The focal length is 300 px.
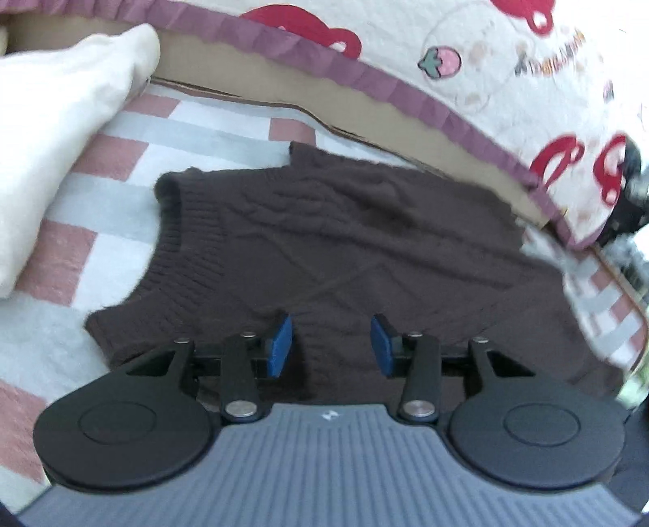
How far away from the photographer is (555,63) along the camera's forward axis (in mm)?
392

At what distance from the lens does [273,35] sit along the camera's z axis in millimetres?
341

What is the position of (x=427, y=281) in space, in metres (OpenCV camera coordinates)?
(0.100, 0.026, 0.298)

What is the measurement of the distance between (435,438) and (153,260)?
197mm

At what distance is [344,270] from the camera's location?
0.25 metres

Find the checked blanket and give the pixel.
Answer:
(102, 195)

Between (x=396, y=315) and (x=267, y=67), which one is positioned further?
(x=267, y=67)

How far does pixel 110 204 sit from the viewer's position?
0.628 ft

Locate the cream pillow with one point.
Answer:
(53, 122)

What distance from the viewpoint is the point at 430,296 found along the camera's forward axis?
0.28 meters

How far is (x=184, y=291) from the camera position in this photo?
17.6 cm

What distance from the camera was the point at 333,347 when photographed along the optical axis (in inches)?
7.86

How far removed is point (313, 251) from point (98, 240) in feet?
0.56

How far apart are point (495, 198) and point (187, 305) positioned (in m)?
0.61

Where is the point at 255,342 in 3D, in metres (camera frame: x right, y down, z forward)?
(-0.026, 0.031, 0.102)

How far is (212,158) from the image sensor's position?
0.29 m

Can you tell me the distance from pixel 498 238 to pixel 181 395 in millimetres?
521

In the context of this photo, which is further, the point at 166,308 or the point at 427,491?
the point at 166,308

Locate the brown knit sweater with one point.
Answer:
(345, 243)

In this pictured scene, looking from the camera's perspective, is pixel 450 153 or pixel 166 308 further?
pixel 450 153
